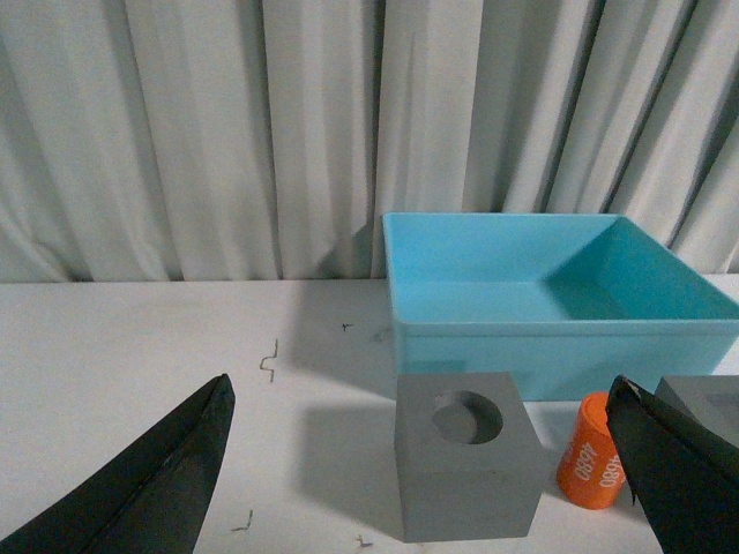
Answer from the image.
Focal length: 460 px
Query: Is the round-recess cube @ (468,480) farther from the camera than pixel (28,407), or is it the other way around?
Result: pixel (28,407)
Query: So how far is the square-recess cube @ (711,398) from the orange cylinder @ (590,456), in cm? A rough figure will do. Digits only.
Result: 10
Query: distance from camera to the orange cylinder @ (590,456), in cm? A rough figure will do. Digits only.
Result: 33
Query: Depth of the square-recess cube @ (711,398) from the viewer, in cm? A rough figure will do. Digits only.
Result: 33
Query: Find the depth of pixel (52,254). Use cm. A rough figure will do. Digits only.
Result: 61
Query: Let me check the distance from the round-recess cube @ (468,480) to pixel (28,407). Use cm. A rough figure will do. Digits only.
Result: 42
